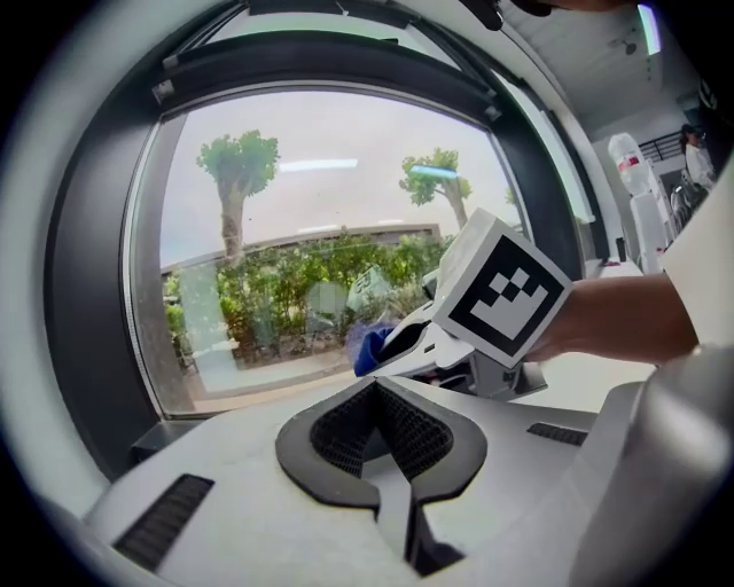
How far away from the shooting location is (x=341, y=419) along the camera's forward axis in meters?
0.072

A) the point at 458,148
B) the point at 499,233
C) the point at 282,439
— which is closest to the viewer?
the point at 282,439

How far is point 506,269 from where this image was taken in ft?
0.231

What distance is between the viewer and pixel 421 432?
6.4 centimetres

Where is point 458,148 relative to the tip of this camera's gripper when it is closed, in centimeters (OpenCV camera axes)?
(22.6, -44.9, 25.6)

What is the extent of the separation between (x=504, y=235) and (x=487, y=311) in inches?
1.48

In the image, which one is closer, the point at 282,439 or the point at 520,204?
the point at 282,439

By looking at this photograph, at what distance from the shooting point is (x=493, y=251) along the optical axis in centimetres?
7.0

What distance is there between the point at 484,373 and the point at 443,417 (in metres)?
0.057

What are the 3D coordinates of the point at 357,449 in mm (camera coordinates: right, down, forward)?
(-9, 92, 80)

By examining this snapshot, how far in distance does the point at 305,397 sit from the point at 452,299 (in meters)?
0.089

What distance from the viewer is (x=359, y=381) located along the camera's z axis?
97 millimetres

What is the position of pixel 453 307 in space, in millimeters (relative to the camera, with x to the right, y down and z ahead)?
(40, 8, 82)

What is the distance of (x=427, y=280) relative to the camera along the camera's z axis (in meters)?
0.151

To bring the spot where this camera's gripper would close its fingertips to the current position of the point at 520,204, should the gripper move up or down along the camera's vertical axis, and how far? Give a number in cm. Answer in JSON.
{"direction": "up", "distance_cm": 31.1}

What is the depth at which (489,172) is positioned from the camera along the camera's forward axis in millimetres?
389

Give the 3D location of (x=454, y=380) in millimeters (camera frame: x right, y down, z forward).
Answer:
(68, 73, 127)

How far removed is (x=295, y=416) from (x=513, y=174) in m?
0.675

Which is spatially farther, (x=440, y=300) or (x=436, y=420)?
(x=440, y=300)

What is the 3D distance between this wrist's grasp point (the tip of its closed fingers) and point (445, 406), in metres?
0.050

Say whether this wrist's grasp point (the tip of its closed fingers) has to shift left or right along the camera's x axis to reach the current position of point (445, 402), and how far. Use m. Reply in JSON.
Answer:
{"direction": "right", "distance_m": 0.026}

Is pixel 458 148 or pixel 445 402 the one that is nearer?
pixel 445 402

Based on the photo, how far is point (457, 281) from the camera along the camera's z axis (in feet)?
0.259

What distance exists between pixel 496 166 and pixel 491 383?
61.1 centimetres

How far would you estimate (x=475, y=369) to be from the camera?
9.5 cm

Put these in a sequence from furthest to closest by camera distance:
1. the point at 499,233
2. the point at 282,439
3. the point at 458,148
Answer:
the point at 458,148 → the point at 499,233 → the point at 282,439

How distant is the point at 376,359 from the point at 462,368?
3.67 inches
